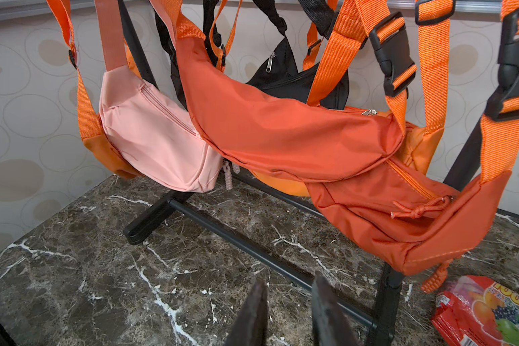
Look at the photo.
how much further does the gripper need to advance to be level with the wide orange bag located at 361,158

Estimated 6.3 in.

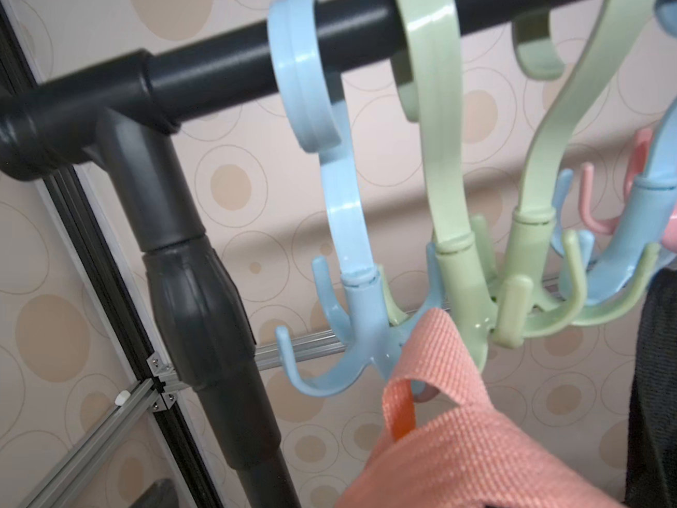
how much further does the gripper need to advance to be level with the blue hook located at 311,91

Estimated 2.4 in.

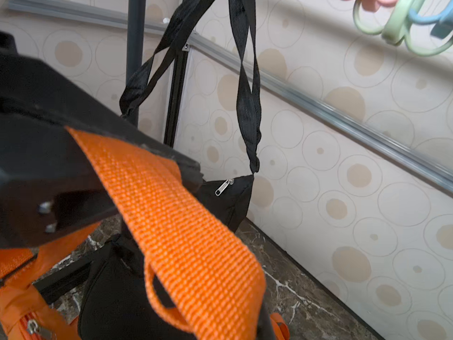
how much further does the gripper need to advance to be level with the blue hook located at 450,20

Estimated 4.7 in.

